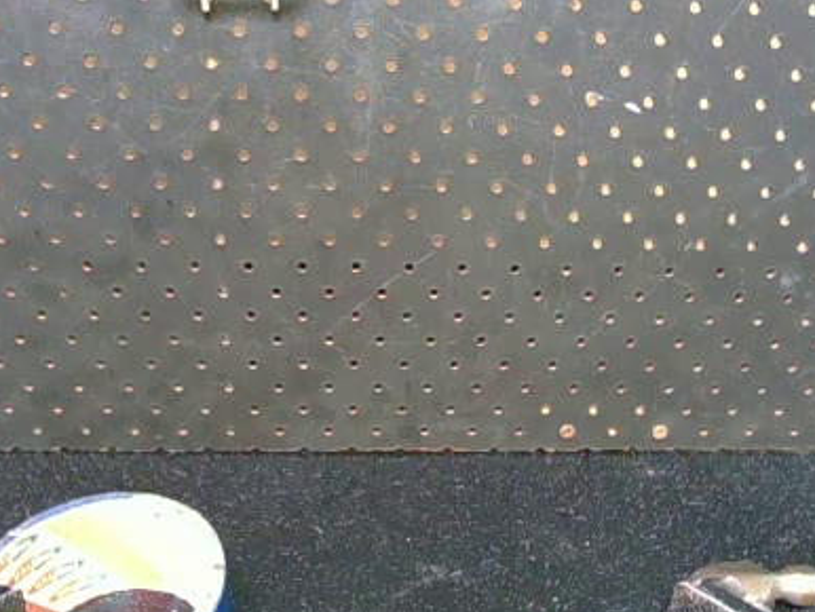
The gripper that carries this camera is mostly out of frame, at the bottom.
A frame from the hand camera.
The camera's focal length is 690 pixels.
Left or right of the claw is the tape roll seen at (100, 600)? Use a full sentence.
The tape roll seen at (100, 600) lies to the gripper's left.
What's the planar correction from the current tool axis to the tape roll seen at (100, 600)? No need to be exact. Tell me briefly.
Shift 4 in to the left and 5 in down.
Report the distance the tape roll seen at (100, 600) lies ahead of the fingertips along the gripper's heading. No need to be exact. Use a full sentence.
Along the tool axis, the tape roll seen at (100, 600) sits beyond the tool tip by 5 in.
